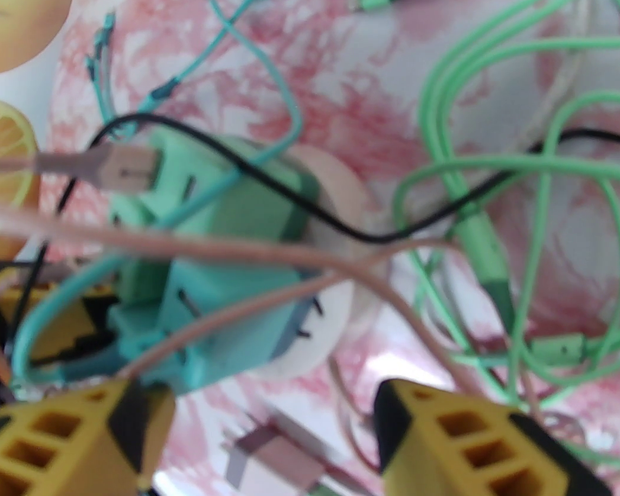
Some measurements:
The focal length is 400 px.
the depth at pixel (252, 451) (cm)? Just the number.

17.8

what is distance of pixel (378, 222) to the camera
Give it in cm. Just the number.

15.3

What is the depth value of pixel (397, 95) (cm)? Just the number.

14.1

How distant is pixel (289, 467) from pixel (105, 202) (cm)? Just the number.

24.4

How far from the camera would you say pixel (544, 110) is (cm)? Just the number.

10.9

